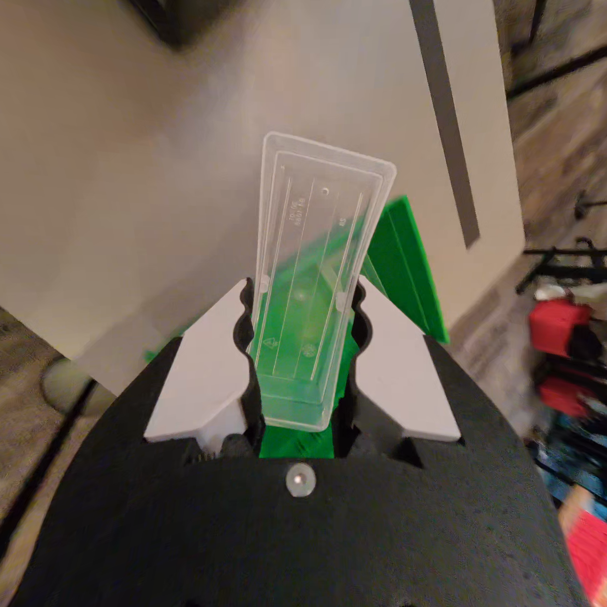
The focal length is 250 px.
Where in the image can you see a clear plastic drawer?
(315, 262)

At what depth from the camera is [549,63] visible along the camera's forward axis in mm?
1598

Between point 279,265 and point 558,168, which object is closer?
point 279,265

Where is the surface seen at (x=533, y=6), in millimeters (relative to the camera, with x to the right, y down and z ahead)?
(1298, -1674, 1437)

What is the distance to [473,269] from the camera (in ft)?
1.683

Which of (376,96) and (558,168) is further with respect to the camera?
(558,168)

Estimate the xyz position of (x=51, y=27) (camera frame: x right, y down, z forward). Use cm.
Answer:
(-19.7, -21.6, 19.9)

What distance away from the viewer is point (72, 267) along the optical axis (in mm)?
231

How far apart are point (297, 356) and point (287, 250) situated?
0.198 ft

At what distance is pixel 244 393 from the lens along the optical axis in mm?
70

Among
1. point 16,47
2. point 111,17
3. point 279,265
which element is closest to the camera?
point 279,265

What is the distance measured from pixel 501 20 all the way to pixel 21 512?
2.539 m

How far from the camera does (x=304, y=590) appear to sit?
1.47 inches

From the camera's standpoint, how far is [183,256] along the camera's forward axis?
27.1 centimetres

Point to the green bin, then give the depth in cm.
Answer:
(404, 262), 31.8 cm

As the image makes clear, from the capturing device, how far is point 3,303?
0.215 meters

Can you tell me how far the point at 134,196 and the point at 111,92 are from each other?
85mm

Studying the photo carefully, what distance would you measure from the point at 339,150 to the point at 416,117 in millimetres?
366

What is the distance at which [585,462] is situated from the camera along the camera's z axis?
291.9cm

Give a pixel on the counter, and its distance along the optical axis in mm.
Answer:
(164, 164), 248 mm
